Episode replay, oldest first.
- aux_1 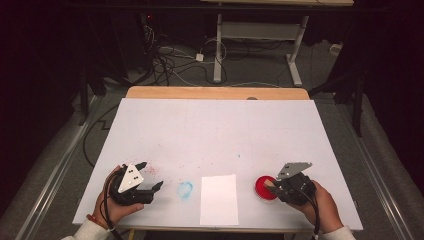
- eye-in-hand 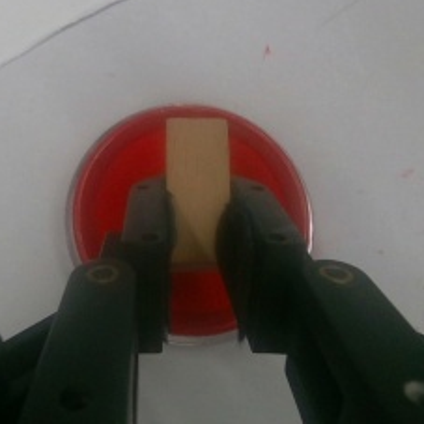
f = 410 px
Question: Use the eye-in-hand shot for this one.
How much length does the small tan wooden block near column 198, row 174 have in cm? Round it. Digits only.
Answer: 4

